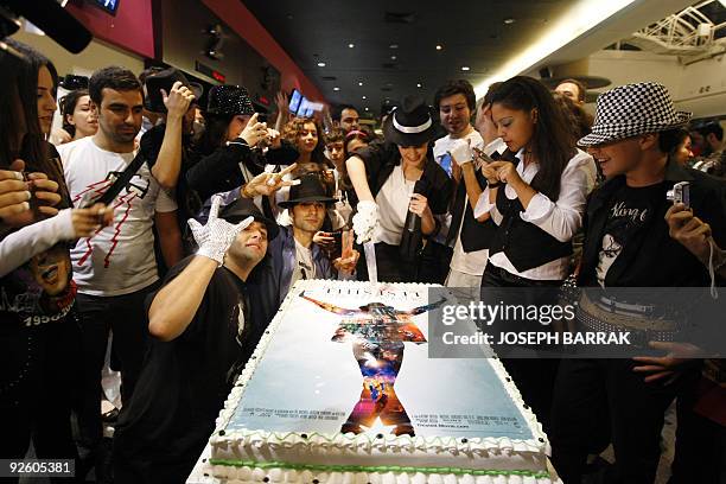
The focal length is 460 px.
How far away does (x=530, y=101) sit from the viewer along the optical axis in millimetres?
1647

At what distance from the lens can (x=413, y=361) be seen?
120cm

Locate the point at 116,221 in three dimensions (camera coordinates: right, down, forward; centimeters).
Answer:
(-80, -7, 149)

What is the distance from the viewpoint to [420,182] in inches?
89.1

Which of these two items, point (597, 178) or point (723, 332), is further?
point (597, 178)

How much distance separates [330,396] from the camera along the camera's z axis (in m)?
1.04

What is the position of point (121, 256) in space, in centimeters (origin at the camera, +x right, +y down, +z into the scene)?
(-87, 5, 166)

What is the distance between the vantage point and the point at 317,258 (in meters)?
2.19

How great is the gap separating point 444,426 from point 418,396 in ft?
0.37

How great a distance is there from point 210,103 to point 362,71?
7912 millimetres

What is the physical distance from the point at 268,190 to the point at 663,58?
8124mm

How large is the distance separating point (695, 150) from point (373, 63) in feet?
19.4

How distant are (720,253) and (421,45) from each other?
6662 mm

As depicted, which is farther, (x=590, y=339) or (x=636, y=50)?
(x=636, y=50)

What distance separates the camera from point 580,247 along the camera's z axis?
6.40ft

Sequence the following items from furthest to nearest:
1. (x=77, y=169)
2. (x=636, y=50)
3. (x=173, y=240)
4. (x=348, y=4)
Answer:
(x=636, y=50)
(x=348, y=4)
(x=173, y=240)
(x=77, y=169)

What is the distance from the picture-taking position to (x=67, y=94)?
1810mm

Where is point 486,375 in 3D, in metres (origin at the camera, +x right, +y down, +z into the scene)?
(0.32, 0.34, 1.17)

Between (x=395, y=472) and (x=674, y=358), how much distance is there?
931 mm

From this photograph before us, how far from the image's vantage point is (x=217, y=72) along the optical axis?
4902 millimetres

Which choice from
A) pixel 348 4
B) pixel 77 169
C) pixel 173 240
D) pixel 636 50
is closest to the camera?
pixel 77 169

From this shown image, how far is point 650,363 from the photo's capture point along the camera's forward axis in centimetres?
134
